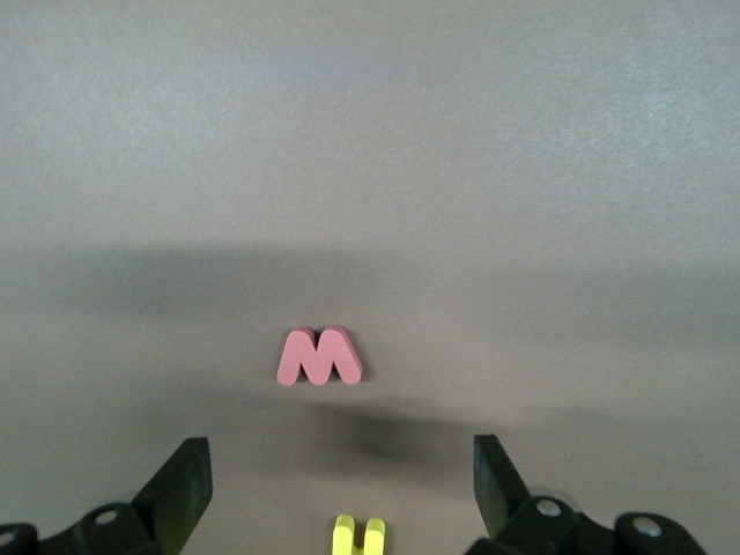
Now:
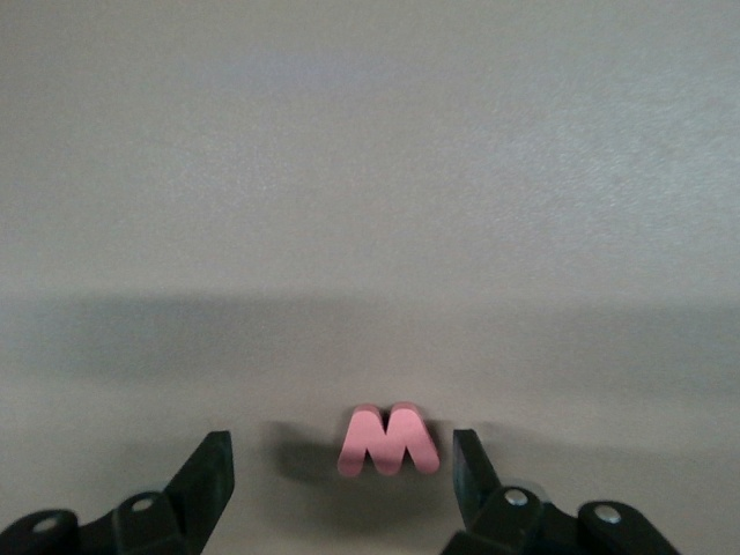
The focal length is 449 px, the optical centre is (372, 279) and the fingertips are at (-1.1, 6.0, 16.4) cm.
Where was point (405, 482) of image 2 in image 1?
[335, 392]
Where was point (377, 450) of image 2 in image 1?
[309, 364]
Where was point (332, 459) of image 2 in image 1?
[274, 372]
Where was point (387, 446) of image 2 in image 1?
[318, 361]
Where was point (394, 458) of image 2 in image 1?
[324, 370]
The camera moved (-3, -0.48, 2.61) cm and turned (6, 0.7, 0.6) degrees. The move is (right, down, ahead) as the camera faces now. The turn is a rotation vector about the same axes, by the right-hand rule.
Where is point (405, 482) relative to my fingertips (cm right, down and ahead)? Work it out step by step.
In image 1: (335, 392)
Lens distortion: small
Corrected for the turn = (335, 392) rotated by (-6, -0.7, -0.6) degrees = (330, 444)
Disparity in x = 330 − 405 = -75 px
Pixels from centre = 330 − 372 = -42 px
Depth = (focal length × move right − pixels from centre × move ahead) ÷ disparity = (449 × (-3) − (-42) × 2.61) ÷ (-75) = (-1347 − (-109.62)) ÷ (-75) = -1237.38 ÷ (-75) = 16.5 cm
Right of the camera = (x − centre x) × depth ÷ focal length = (405 − 372) × 16.5 ÷ 449 = 1.2 cm
Down from the camera = (y − centre y) × depth ÷ focal length = (482 − 279) × 16.5 ÷ 449 = 7.5 cm
Offset = (right, down, depth) − fingertips = (1.2, 7.5, 16.5) − (-1.1, 6.0, 16.4) = (2.3, 1.5, 0.1) cm
Would the fingertips close on that exact spot? maybe
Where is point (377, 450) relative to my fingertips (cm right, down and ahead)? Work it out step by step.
In image 1: (309, 364)
Lens distortion: small
Corrected for the turn = (309, 364) rotated by (-6, -0.7, -0.6) degrees = (303, 415)
Disparity in x = 303 − 377 = -74 px
Pixels from centre = 303 − 372 = -69 px
Depth = (focal length × move right − pixels from centre × move ahead) ÷ disparity = (449 × (-3) − (-69) × 2.61) ÷ (-74) = (-1347 − (-180.09)) ÷ (-74) = -1166.91 ÷ (-74) = 15.8 cm
Right of the camera = (x − centre x) × depth ÷ focal length = (377 − 372) × 15.8 ÷ 449 = 0.2 cm
Down from the camera = (y − centre y) × depth ÷ focal length = (450 − 279) × 15.8 ÷ 449 = 6.0 cm
Offset = (right, down, depth) − fingertips = (0.2, 6.0, 15.8) − (-1.1, 6.0, 16.4) = (1.3, 0.0, -0.6) cm
Would the fingertips close on that exact spot? yes
